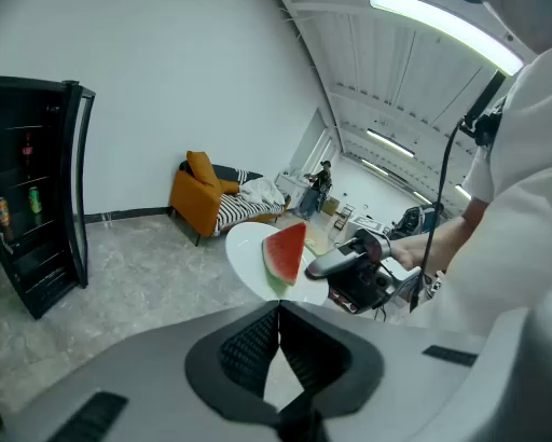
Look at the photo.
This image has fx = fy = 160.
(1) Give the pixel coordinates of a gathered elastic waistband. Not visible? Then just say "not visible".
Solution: not visible
(2) Which is nearer to the camera, would you say: the plate or the point at [424, 196]? Not visible? Then just say "not visible".
Solution: the plate
